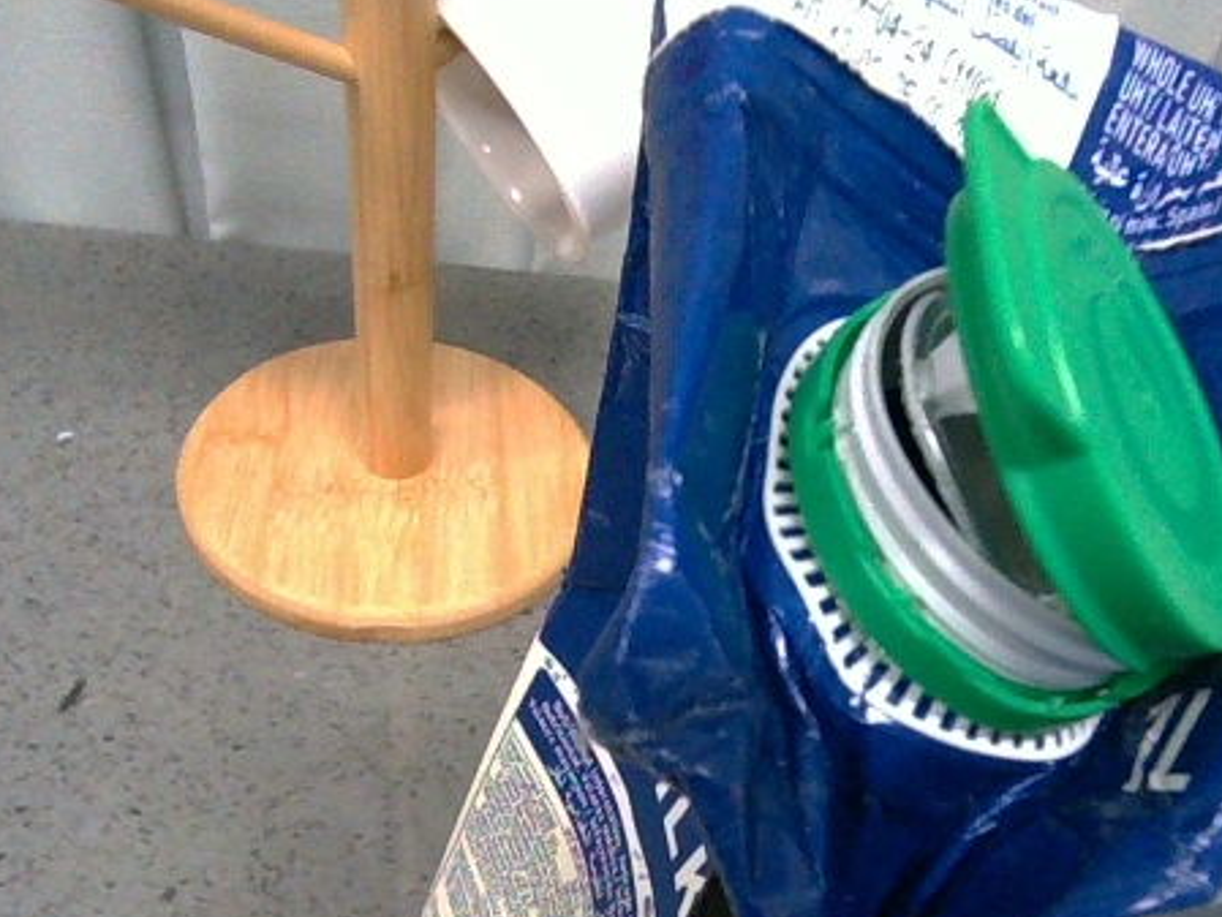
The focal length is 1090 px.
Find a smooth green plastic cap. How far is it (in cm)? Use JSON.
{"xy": [1103, 439], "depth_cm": 5.6}
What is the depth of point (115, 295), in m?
0.39
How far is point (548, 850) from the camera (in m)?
0.14
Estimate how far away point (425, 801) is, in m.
0.28
